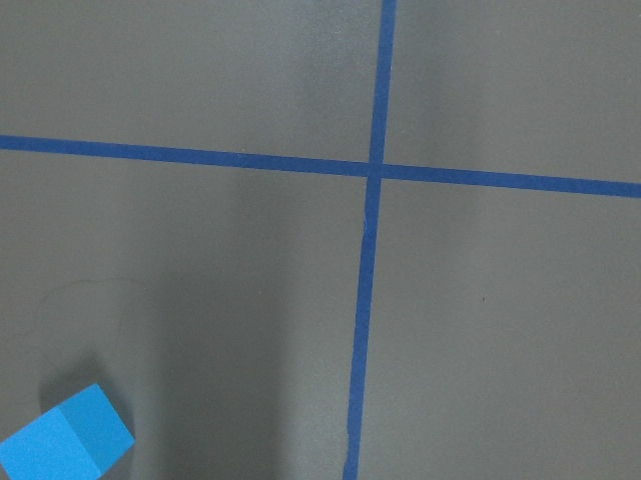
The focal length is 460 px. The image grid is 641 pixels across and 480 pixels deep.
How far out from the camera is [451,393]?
12.81 inches

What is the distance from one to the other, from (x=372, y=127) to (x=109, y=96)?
189 millimetres

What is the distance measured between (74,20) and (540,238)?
36.7 cm

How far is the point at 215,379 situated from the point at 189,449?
5.3 cm

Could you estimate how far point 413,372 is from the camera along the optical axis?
32.6 centimetres

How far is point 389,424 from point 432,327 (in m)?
0.07

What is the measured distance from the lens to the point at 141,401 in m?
0.33

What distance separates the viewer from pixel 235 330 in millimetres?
327

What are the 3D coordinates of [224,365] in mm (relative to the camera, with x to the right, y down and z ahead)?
(-68, 90, 327)

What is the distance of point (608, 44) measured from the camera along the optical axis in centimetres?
32.7

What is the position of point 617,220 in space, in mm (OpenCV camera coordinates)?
(210, -13, 326)

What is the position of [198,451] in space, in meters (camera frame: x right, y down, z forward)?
(-0.086, 0.151, 0.326)

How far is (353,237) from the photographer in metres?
0.33

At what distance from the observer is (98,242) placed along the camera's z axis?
329 mm

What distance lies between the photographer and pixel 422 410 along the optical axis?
32.5cm

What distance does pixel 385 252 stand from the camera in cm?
32.7

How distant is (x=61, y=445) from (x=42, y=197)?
0.553 ft

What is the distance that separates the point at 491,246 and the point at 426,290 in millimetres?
55
